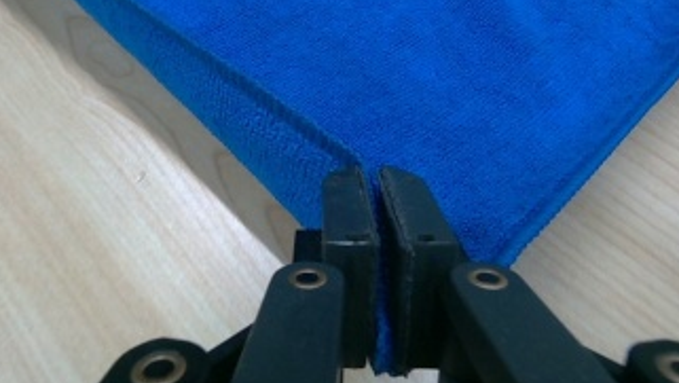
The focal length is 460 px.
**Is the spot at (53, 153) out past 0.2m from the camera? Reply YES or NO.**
NO

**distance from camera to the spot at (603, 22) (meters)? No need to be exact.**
Depth: 0.20m.

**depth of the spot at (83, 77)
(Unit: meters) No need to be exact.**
Close to 0.18m.

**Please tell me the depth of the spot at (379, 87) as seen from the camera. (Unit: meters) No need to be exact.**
Looks like 0.18m.

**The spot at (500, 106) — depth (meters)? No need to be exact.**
I'd say 0.18m.

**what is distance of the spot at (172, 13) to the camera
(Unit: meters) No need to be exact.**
0.19m, roughly.

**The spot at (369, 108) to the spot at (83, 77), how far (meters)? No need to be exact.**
Approximately 0.11m.

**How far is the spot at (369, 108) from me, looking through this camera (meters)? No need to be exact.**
About 0.17m from the camera.

